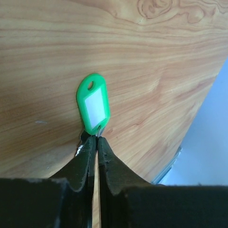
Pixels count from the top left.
[request] Can you tell me whether the green key @ x=92, y=102 or the spot at x=163, y=162 is closer to the camera?
[reply] The green key @ x=92, y=102.
[request] What depth does the camera see the spot at x=43, y=137 at? Give it in cm. No need to be exact. Say it as you would aloud.
[reply] Eleven centimetres.
[request] Work out how far the spot at x=7, y=151 is from the camera's viewpoint. Give it in cm. No need to be exact. Say it as you would aloud.
[reply] Nine centimetres.
